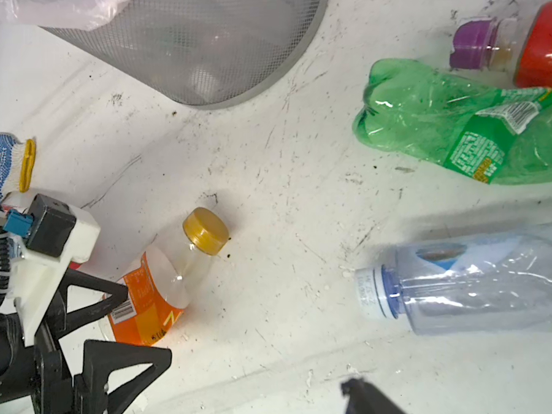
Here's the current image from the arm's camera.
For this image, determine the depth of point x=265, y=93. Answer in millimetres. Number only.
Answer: 410
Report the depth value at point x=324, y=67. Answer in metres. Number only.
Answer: 0.394
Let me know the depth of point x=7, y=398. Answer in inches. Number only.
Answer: 10.2
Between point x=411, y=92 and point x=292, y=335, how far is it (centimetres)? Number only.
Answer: 19.5
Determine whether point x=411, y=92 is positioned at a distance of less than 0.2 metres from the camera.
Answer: no
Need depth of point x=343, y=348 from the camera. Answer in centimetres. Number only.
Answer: 35.2
